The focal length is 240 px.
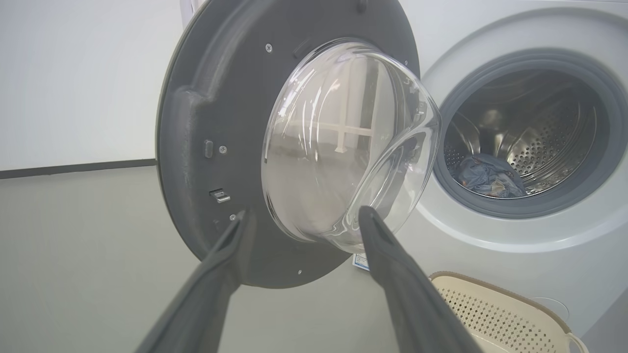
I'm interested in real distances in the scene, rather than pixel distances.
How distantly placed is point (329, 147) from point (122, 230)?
3.199 feet

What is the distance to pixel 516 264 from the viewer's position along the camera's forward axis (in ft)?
1.639

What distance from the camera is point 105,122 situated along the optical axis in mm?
1274

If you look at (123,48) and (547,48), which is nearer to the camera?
(547,48)

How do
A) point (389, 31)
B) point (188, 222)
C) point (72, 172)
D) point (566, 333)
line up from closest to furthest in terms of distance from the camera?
point (188, 222) → point (389, 31) → point (566, 333) → point (72, 172)

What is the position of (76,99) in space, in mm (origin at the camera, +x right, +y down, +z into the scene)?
(-1250, -383, 1201)

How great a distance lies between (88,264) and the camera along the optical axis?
2.322 ft

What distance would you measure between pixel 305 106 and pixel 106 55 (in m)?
1.447

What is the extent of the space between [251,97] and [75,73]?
154.9 cm

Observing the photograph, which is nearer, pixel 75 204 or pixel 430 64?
pixel 430 64

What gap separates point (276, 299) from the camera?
620 mm

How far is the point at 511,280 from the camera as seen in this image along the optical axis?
51.4 cm

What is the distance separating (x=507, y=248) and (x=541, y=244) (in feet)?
0.205

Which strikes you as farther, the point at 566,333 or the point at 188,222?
the point at 566,333

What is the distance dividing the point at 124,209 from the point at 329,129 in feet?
3.681

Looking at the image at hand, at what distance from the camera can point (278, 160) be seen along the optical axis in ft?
0.798

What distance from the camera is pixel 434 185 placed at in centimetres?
53.6

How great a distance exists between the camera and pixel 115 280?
65.8 cm

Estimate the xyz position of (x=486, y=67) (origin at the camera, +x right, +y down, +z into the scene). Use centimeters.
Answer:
(31.4, -18.8, 42.0)

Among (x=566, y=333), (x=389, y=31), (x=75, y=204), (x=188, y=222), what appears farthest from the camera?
(x=75, y=204)

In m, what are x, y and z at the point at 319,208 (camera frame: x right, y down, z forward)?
(0.007, 0.043, 0.277)

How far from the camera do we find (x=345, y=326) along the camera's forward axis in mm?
557

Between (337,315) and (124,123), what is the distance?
57.31 inches
